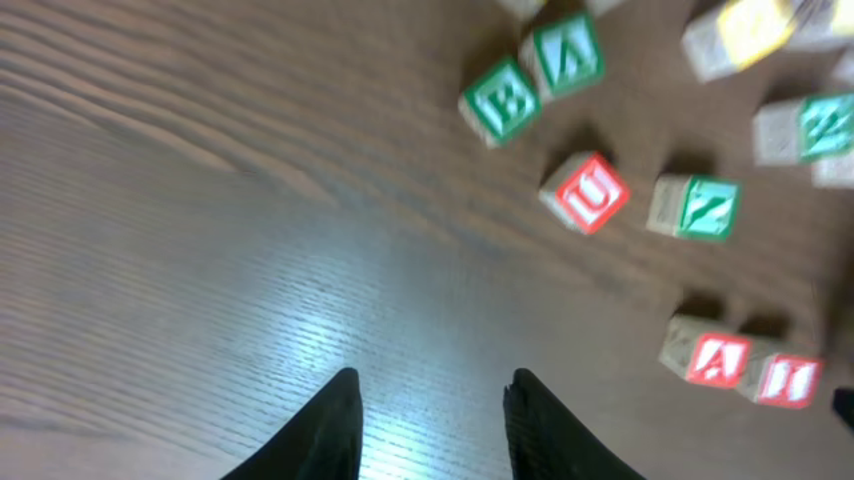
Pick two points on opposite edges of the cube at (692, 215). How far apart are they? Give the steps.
True span ≈ 3.3 cm
Edges: (688, 238), (700, 176)
Apparent span = sqrt((700 - 688)^2 + (238 - 176)^2) = 63 px
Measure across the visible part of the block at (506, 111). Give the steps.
True span ≈ 3.2 cm
Edges: (481, 79), (521, 130)
Apparent span = sqrt((521 - 481)^2 + (130 - 79)^2) = 65 px
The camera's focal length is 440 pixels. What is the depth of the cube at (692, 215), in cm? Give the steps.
Depth = focal length * true span / apparent span = 440 * 3.3 / 63 = 23.0 cm
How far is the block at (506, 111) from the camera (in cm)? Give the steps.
Depth = focal length * true span / apparent span = 440 * 3.2 / 65 = 21.7 cm
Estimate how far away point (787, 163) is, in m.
0.26
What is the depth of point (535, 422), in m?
0.07
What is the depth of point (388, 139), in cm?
24.5
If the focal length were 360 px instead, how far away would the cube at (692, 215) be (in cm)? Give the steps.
Depth = focal length * true span / apparent span = 360 * 3.3 / 63 = 18.9 cm
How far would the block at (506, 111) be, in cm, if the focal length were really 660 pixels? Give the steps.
Depth = focal length * true span / apparent span = 660 * 3.2 / 65 = 32.5 cm
